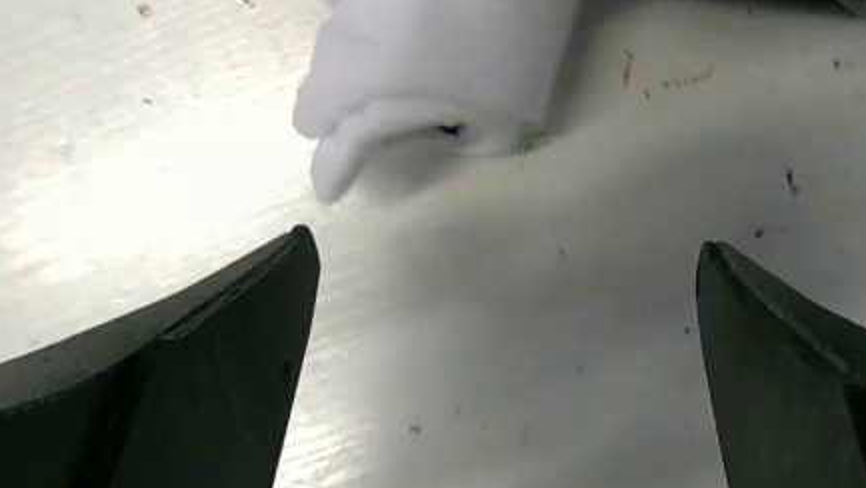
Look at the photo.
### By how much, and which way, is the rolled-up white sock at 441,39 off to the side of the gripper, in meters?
left by 0.014 m

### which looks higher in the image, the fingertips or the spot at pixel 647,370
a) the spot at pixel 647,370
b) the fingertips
b) the fingertips

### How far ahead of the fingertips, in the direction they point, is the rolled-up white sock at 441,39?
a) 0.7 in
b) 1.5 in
b) 1.5 in

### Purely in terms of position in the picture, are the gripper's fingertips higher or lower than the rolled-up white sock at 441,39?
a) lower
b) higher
a) lower

